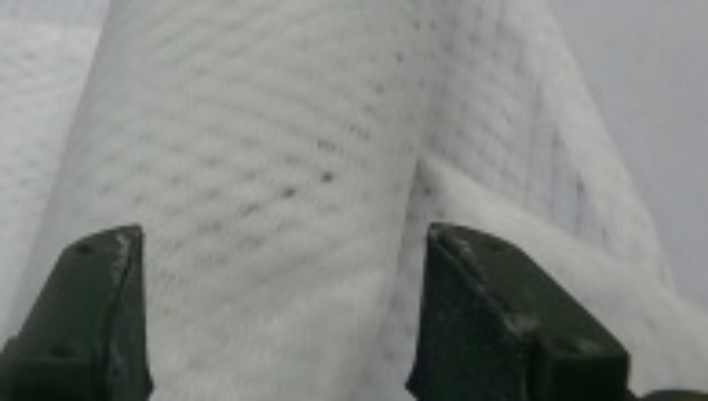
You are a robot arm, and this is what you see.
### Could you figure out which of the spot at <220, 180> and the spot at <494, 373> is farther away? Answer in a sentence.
My answer is the spot at <220, 180>.

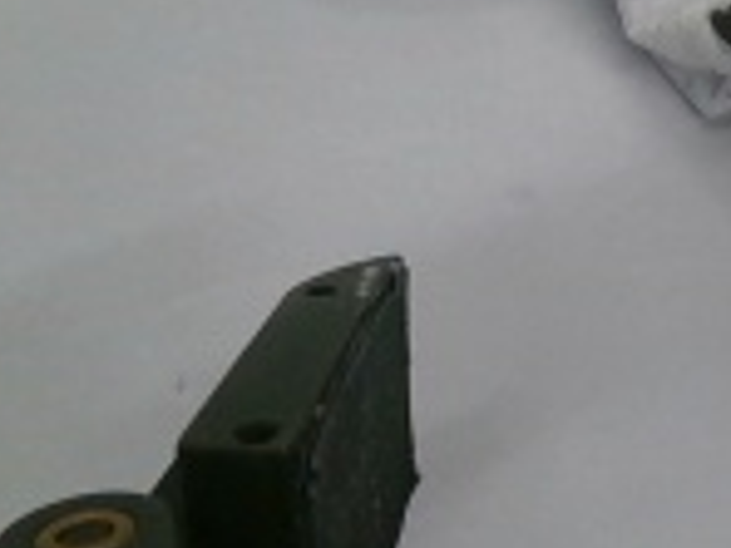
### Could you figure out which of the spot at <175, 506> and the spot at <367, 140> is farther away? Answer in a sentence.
My answer is the spot at <367, 140>.

